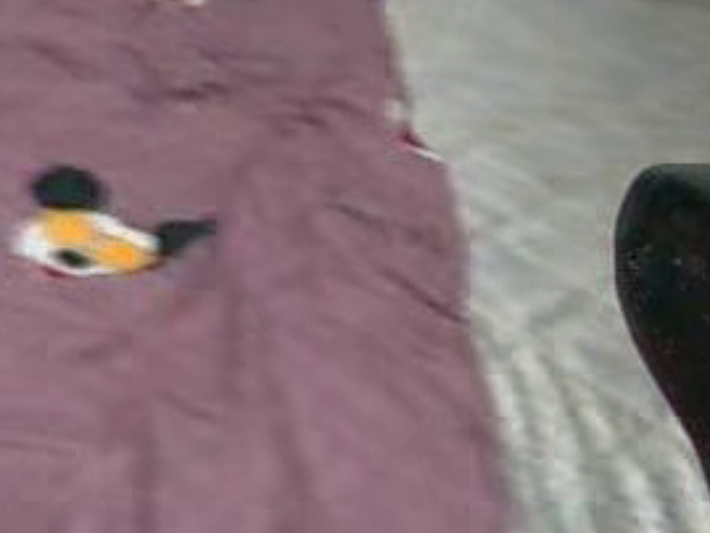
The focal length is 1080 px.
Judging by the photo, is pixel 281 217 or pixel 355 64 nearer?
pixel 281 217

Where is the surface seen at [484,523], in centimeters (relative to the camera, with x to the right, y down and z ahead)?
(6.0, 12.2, 55.3)

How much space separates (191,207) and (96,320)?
5.60 inches

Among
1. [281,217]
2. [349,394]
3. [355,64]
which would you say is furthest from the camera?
[355,64]

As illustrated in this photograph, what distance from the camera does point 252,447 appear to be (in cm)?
56.3

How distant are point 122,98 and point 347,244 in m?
0.227

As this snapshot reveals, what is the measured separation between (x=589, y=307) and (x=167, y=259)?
30.4cm

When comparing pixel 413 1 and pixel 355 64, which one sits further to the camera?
pixel 413 1

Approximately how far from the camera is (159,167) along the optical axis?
0.771 meters

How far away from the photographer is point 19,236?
2.204ft

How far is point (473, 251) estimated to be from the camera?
32.20 inches

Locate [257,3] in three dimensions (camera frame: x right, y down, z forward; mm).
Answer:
(-97, -260, 1045)

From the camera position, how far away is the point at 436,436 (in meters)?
0.600

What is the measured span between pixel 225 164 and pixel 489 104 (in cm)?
33.8

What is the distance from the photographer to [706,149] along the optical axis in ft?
3.493

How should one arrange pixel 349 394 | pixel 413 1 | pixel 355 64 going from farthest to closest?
pixel 413 1 → pixel 355 64 → pixel 349 394

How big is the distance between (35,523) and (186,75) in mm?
484

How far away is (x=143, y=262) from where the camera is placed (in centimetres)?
68.2

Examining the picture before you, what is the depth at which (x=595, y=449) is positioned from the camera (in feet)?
2.202

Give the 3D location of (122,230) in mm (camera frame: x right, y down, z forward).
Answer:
(-154, -23, 704)

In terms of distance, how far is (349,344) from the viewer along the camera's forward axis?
0.655m

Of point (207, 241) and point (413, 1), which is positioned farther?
point (413, 1)
